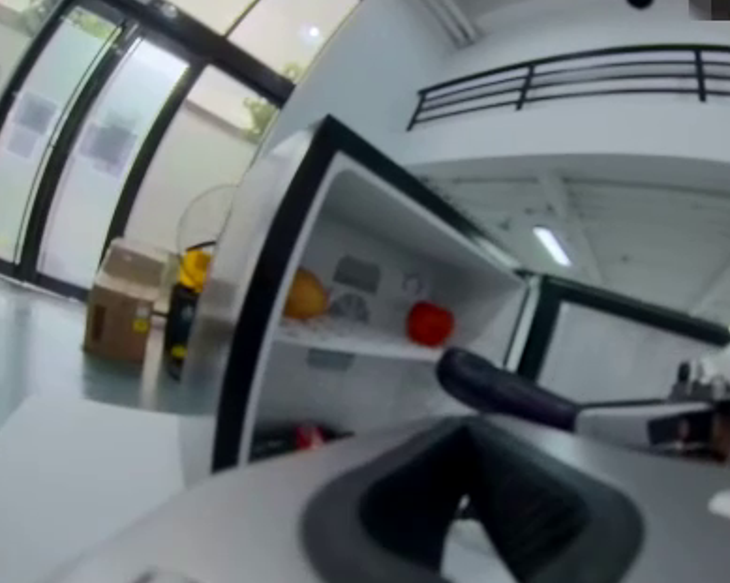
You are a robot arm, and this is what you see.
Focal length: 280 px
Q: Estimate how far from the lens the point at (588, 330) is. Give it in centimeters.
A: That's 34.4 cm.
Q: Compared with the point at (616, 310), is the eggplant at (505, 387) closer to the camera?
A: Yes.
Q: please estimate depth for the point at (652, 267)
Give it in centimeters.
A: Its depth is about 242.6 cm.
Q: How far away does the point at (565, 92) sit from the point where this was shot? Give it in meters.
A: Roughly 1.648 m.
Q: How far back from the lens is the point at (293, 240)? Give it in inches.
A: Roughly 8.3 in.
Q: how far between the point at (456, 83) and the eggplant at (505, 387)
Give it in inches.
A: About 142.1 in.
